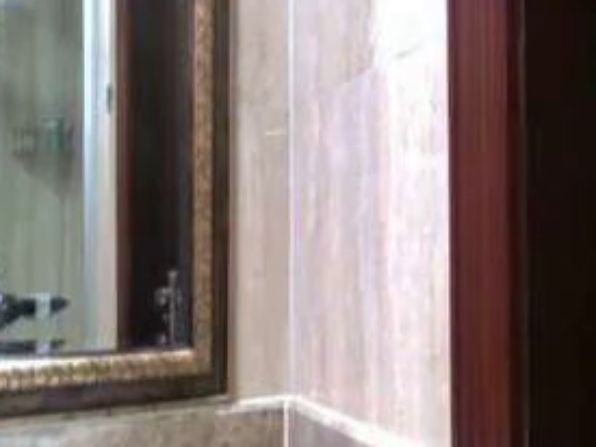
nearer to lens (the surface at (105, 16) / the surface at (265, 422)) = the surface at (265, 422)
d(the surface at (369, 96), the surface at (102, 124)) = 59.1 inches
closer to viewer the surface at (369, 96) vs the surface at (590, 231) = the surface at (590, 231)
extra camera distance the surface at (57, 22) compared to the surface at (102, 124) = 14.7 inches
the surface at (265, 422) → the surface at (202, 272) length = 6.5 inches
depth reading for the surface at (202, 272) = 34.0 inches
